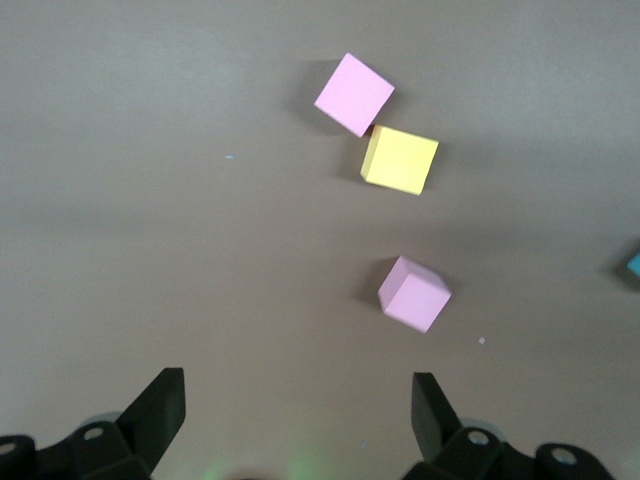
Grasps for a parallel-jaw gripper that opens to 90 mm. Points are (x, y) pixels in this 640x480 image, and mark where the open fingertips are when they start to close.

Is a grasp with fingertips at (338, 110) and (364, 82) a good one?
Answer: No

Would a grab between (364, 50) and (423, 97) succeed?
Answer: No

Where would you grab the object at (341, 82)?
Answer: [[321, 74], [381, 118]]

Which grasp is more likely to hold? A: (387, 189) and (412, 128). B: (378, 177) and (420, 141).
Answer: A

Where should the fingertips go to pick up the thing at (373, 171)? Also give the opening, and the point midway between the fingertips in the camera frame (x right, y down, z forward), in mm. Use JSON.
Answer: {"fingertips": [[360, 146], [429, 174]], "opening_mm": 88, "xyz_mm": [84, -98, 452]}

